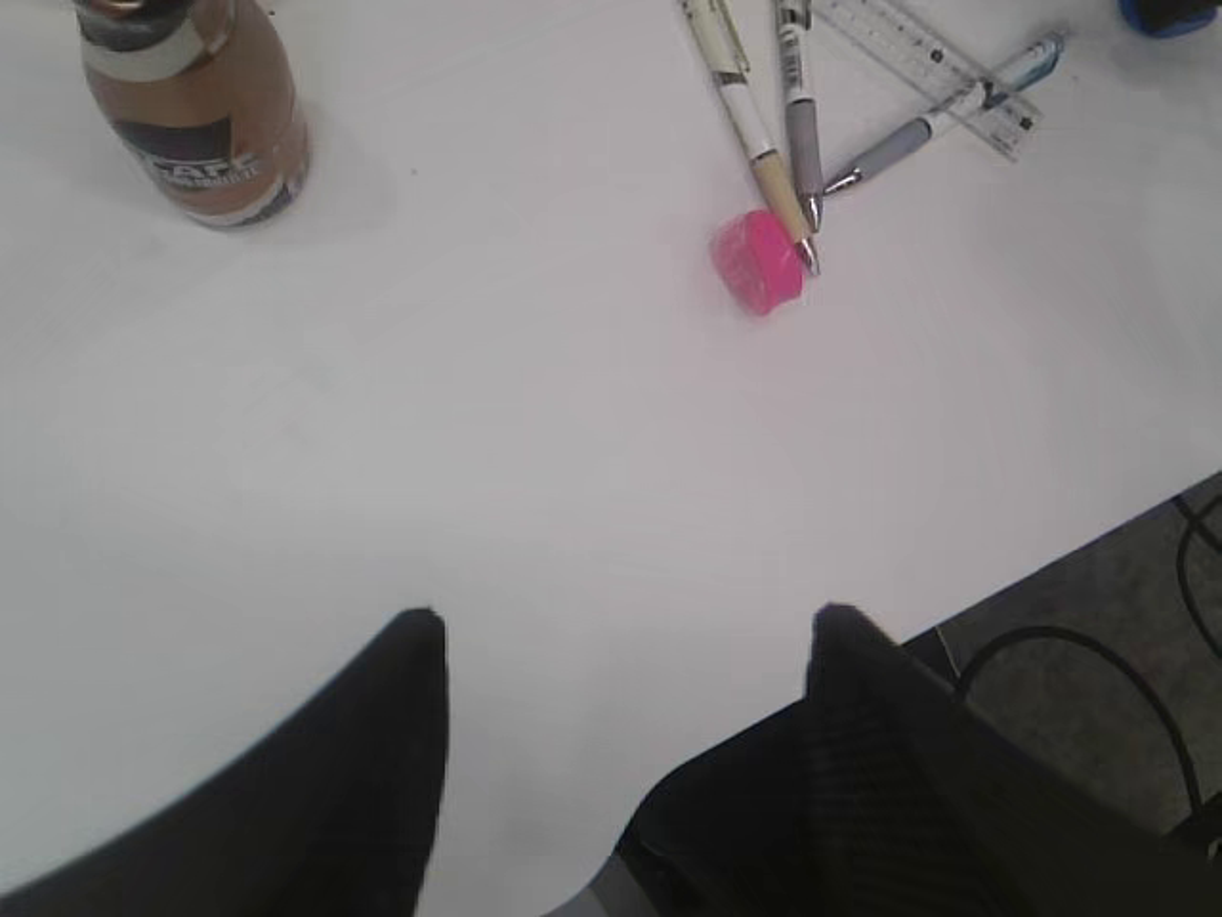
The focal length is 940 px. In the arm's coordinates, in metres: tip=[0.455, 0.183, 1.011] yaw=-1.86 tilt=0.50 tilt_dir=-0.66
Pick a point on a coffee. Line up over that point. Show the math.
Coffee: pixel (191, 106)
Going straight down, the gripper lands at: (497, 567)
Error right in the picture ≈ -0.094 m
Error up in the picture ≈ 0.134 m
Picture right, in the arm's axes = (cos(yaw), sin(yaw)) = (cos(-1.86), sin(-1.86)) = (-0.285, -0.958)
Picture up, in the arm's axes = (-sin(yaw), cos(yaw)) = (0.958, -0.285)
Move = error right × picture right + error up × picture up = -0.094 × (-0.285, -0.958) + 0.134 × (0.958, -0.285) = (0.155, 0.052) m
Goal = tip + move = (0.455, 0.183) + (0.155, 0.052) = (0.610, 0.235) m
Distance to move = √(0.155² + 0.052²) = 0.163 m
Lined up already (within 0.02 m)? 0.163 ≥ 0.02, so no
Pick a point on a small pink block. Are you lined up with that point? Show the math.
Small pink block: pixel (757, 258)
Going straight down, the gripper lands at: (497, 567)
Error right in the picture ≈ 0.095 m
Error up in the picture ≈ 0.119 m
Picture right, in the arm's axes = (cos(yaw), sin(yaw)) = (cos(-1.86), sin(-1.86)) = (-0.285, -0.958)
Picture up, in the arm's axes = (-sin(yaw), cos(yaw)) = (0.958, -0.285)
Move = error right × picture right + error up × picture up = 0.095 × (-0.285, -0.958) + 0.119 × (0.958, -0.285) = (0.087, -0.125) m
Goal = tip + move = (0.455, 0.183) + (0.087, -0.125) = (0.542, 0.058) m
Distance to move = √(0.087² + (-0.125)²) = 0.152 m
Lined up (within 0.02 m)? 0.152 ≥ 0.02, so no
